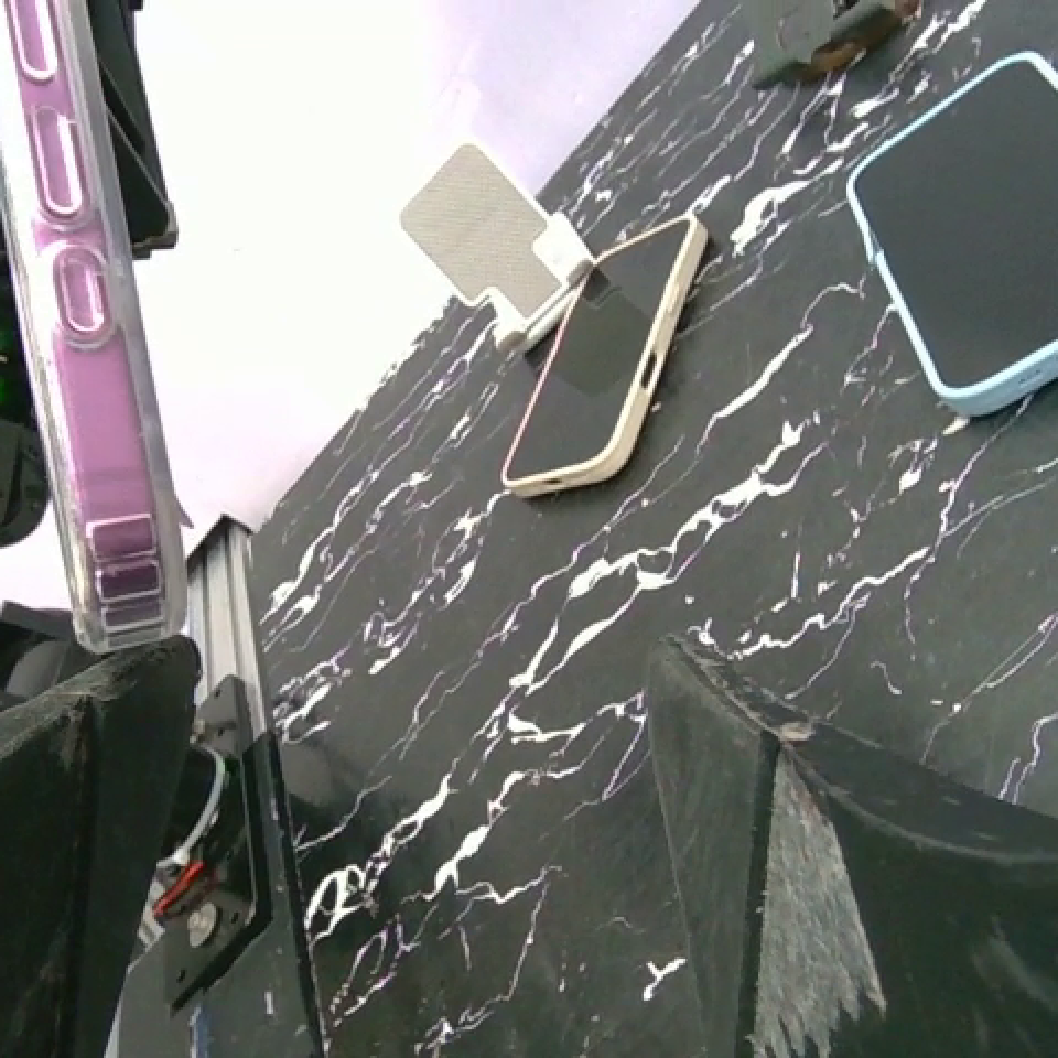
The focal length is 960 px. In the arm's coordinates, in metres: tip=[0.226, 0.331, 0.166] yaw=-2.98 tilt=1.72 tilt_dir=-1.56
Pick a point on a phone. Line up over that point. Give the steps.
Phone: pixel (576, 435)
Going straight down, the gripper lands at: (899, 982)
Gap right in the picture ~ -0.041 m
Gap up in the picture ~ 0.256 m
Picture right, in the arm's axes = (cos(yaw), sin(yaw)) = (cos(-2.98), sin(-2.98)) = (-0.987, -0.161)
Picture up, in the arm's axes = (-sin(yaw), cos(yaw)) = (0.161, -0.987)
Move = gap right * picture right + gap up * picture up = -0.041 * (-0.987, -0.161) + 0.256 * (0.161, -0.987) = (0.082, -0.246) m
Goal = tip + move = (0.226, 0.331) + (0.082, -0.246) = (0.308, 0.085) m
Length of the move = sqrt(0.082**2 + (-0.246)**2) = 0.259 m
Lined up to begin with (within 0.02 m)? 0.259 >= 0.02, so no
